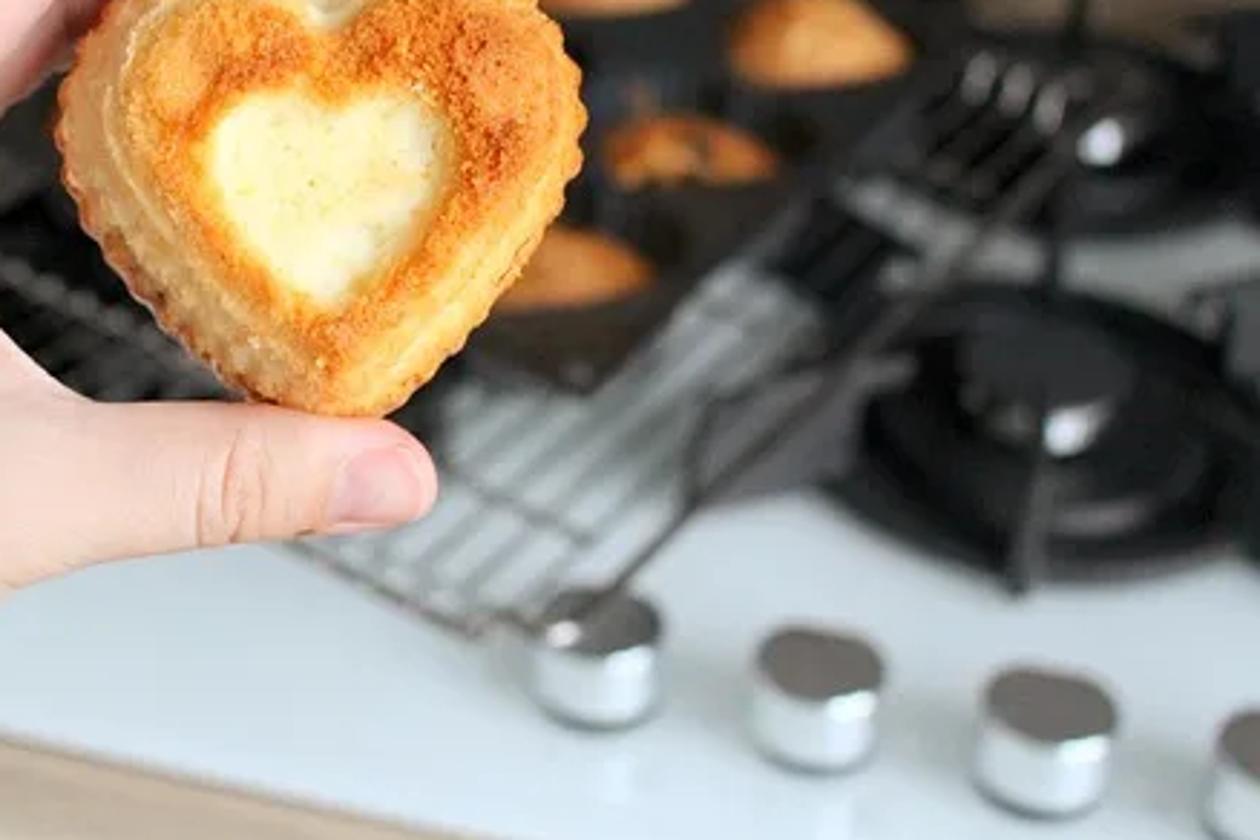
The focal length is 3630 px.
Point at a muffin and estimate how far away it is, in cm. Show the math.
Position in the image: (815, 41)
Edge pixels: (732, 38), (910, 47)
Size in the image = √((910 - 732)² + (47 - 38)²) = 178 px
Physical size ≈ 6.0 cm
Distance from the camera = focal length · physical size / size in the image = 3630 · 6.0 / 178 = 122.4 cm
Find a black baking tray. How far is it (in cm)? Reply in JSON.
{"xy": [608, 93], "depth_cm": 119.9}
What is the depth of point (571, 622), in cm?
102.2
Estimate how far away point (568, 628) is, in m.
1.023
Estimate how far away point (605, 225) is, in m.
1.150
